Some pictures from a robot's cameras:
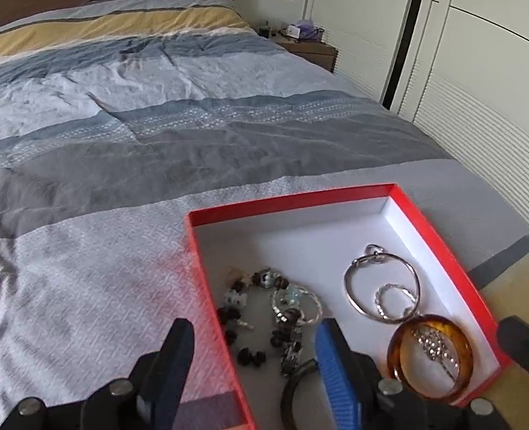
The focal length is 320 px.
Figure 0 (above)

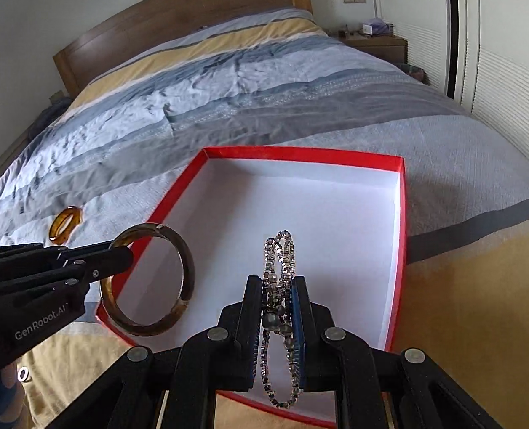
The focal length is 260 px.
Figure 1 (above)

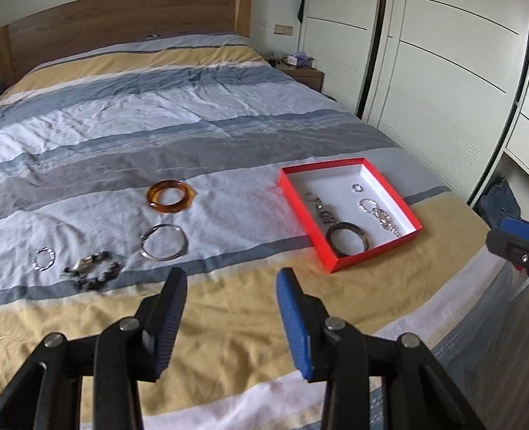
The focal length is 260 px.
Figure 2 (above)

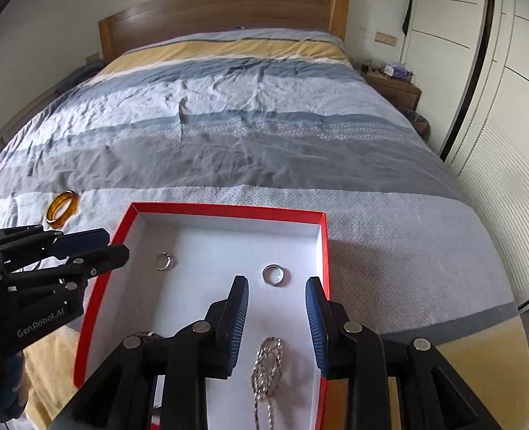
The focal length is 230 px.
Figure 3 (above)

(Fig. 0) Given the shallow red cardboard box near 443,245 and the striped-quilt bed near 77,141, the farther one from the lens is the striped-quilt bed.
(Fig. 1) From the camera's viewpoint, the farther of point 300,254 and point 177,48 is point 177,48.
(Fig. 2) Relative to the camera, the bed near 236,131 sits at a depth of 24.8 inches.
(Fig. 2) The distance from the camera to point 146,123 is 25.0 inches.
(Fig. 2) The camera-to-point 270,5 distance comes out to 61.0 inches.
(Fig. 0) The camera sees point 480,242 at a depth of 12.7 inches.
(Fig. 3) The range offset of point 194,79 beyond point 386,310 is 19.3 inches.
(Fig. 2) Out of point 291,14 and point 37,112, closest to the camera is point 37,112.
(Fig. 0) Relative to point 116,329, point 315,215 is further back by 3.8 inches.
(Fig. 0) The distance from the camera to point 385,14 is 47.3 inches.
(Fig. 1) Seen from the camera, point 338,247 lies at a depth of 7.9 inches.
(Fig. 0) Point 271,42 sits 37.0 inches from the camera.
